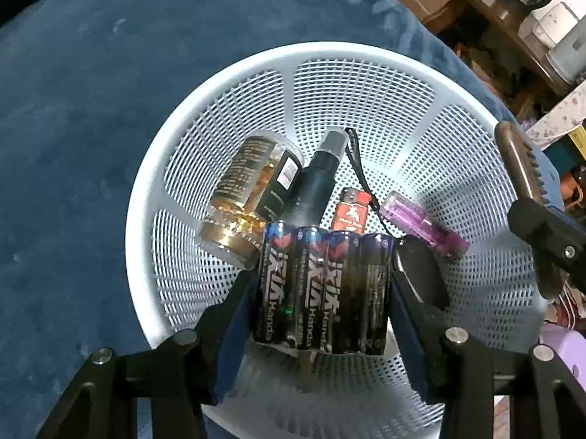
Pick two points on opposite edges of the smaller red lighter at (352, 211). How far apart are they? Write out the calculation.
Physical size ≈ 2.4 cm
Edges: (335, 207), (368, 215)
Apparent size = √((368 - 335)² + (215 - 207)²) = 34 px
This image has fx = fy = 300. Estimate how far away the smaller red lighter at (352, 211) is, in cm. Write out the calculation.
Depth = focal length · physical size / apparent size = 300 · 2.4 / 34 = 21.2 cm
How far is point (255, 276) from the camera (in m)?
0.109
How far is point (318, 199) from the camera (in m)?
0.208
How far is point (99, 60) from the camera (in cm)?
24.6
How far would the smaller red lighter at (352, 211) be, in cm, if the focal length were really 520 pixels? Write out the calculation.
Depth = focal length · physical size / apparent size = 520 · 2.4 / 34 = 36.7 cm
